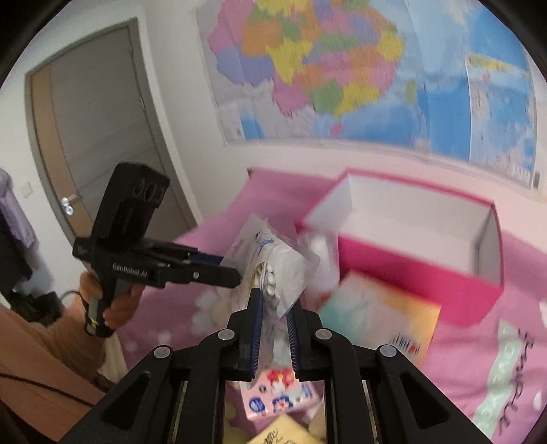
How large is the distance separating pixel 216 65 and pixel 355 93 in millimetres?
493

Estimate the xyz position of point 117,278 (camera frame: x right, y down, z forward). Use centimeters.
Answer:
(-12.9, 2.9, 13.5)

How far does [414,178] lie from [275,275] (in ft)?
1.193

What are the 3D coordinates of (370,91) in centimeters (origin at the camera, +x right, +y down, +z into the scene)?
(16.9, -27.1, 28.3)

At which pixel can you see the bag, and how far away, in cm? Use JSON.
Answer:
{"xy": [274, 263], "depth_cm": 11.9}

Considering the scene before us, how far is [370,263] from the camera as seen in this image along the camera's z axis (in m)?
0.247

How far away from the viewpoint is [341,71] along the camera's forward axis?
292 millimetres

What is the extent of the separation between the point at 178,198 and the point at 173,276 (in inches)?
53.49

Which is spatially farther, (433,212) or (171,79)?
(171,79)

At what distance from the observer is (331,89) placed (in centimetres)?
33.4

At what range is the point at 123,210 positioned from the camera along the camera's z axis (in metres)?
0.142

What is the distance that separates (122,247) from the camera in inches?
5.76

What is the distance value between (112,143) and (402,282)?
149.2 cm

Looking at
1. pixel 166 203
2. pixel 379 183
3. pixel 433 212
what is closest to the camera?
pixel 433 212

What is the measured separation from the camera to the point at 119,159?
974 mm

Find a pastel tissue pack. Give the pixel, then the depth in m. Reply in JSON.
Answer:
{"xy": [376, 318], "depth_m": 0.191}

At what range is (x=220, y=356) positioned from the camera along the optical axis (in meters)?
0.067

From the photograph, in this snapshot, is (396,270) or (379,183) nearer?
(396,270)

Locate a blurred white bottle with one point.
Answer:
(318, 260)

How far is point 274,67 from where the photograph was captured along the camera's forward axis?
0.382 meters

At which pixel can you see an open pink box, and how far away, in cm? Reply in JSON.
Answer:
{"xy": [410, 273], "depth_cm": 21.2}
